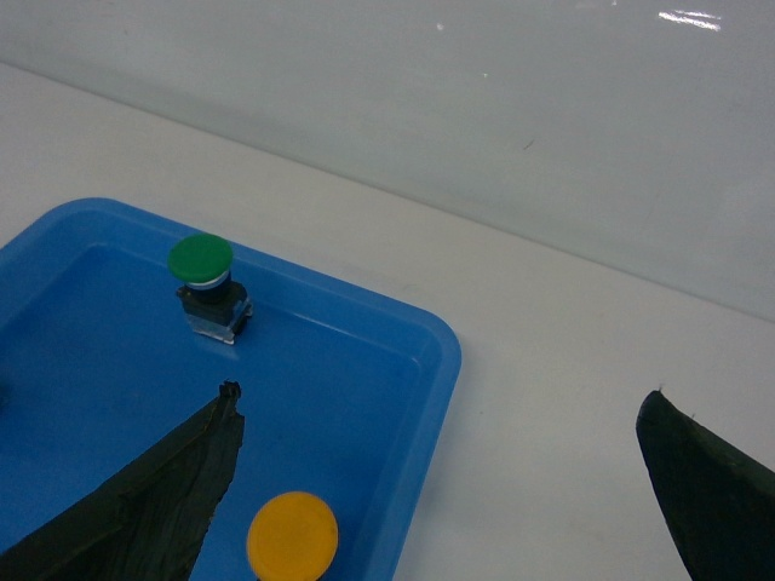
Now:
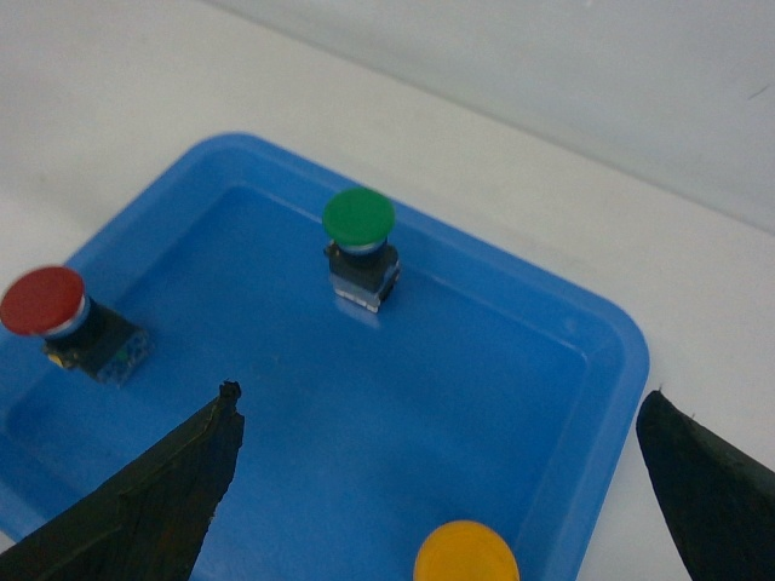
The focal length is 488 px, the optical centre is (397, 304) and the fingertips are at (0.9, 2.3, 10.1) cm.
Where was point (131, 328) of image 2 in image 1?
out of view
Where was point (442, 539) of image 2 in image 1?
[270, 510]
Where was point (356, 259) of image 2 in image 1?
[203, 296]
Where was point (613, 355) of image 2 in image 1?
[434, 356]
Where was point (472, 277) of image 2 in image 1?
[317, 306]
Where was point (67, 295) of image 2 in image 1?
out of view
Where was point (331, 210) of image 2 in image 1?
[174, 254]
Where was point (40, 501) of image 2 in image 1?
out of view
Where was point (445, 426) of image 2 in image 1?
[297, 437]
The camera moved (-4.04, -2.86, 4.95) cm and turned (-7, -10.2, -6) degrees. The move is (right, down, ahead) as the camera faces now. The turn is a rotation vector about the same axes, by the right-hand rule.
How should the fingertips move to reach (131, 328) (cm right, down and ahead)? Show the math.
In image 1: out of view, so can't triangulate
Depth ≈ 27.4 cm
Right of the camera = (x - centre x) · depth / focal length = (131 - 397) · 27.4 / 488 = -14.9 cm
Down from the camera = (y - centre y) · depth / focal length = (328 - 304) · 27.4 / 488 = 1.3 cm
From the fingertips = (right, down, depth) - fingertips = (-14.9, 1.3, 27.4) - (0.9, 2.3, 10.1) = (-15.8, -1.0, 17.3) cm
Between the fingers? no
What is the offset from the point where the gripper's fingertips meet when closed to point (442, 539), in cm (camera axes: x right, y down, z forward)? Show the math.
In image 1: (270, 510)
Lens distortion: small
With the camera's turn undone = (270, 510) rotated by (7, 10.2, 6) degrees = (347, 429)
Disparity in y = 429 - 539 = -110 px
Pixels from centre = 429 - 304 = 125 px
Depth = (focal length · move down - pixels from centre · move ahead) / disparity = (488 · (-2.86) - 125 · 4.95) / (-110) = (-1395.68 - 618.75) / (-110) = -2014.43 / (-110) = 18.3 cm
Right of the camera = (x - centre x) · depth / focal length = (442 - 397) · 18.3 / 488 = 1.7 cm
Down from the camera = (y - centre y) · depth / focal length = (539 - 304) · 18.3 / 488 = 8.8 cm
From the fingertips = (right, down, depth) - fingertips = (1.7, 8.8, 18.3) - (0.9, 2.3, 10.1) = (0.8, 6.5, 8.2) cm
Between the fingers? no
